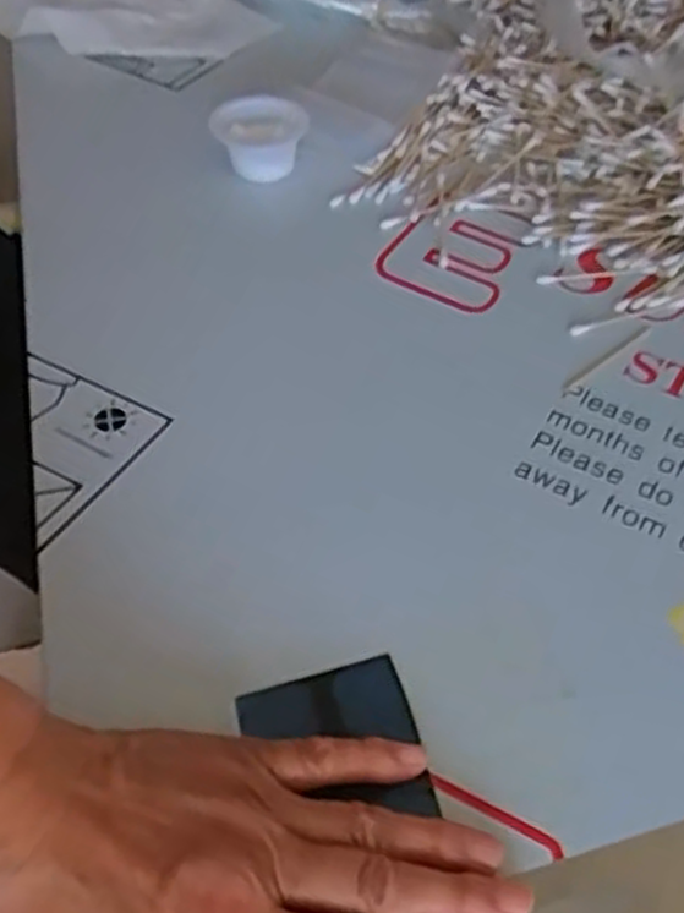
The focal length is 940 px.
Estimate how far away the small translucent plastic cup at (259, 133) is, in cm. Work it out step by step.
Opposite edges: (208, 127), (308, 127)
Real span ≈ 5.9 cm
Span in the image = 308 - 208 = 100 px
Depth = focal length · real span / span in the image = 940 · 5.9 / 100 = 55.5 cm
